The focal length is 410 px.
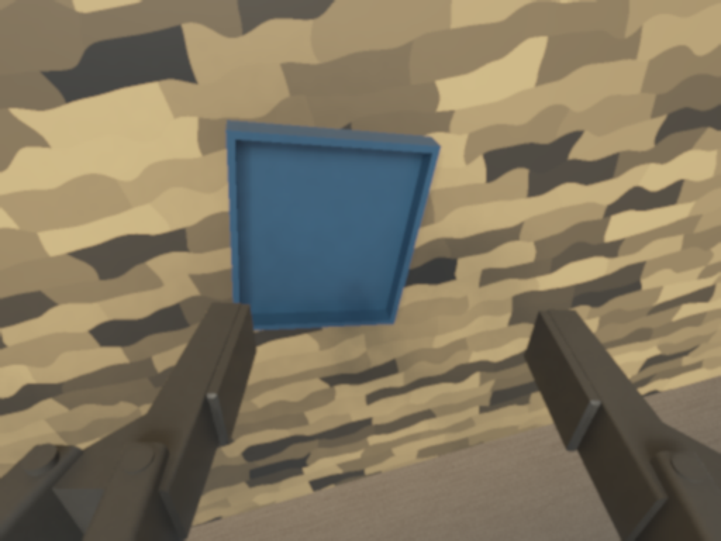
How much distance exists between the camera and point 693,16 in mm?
177

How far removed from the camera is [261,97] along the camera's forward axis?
16.0 centimetres

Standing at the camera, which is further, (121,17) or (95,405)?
(95,405)

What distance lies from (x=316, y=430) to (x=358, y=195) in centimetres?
19.1

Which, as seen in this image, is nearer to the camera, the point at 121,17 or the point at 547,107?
the point at 121,17

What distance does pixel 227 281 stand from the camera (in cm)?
20.8

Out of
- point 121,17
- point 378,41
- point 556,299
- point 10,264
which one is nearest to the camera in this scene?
point 121,17

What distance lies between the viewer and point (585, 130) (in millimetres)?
199

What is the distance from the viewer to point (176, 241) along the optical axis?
0.19 metres

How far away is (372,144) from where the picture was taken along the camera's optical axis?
0.551 ft

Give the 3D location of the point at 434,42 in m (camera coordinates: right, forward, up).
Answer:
(0.029, 0.161, 0.089)

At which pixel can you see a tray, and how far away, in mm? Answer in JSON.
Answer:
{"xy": [324, 221], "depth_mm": 195}

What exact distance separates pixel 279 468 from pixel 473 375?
0.17 meters

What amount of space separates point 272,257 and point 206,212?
0.120 ft

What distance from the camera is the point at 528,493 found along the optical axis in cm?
240.8

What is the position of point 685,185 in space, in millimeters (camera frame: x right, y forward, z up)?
(183, 234, 48)

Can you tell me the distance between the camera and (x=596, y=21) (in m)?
0.17
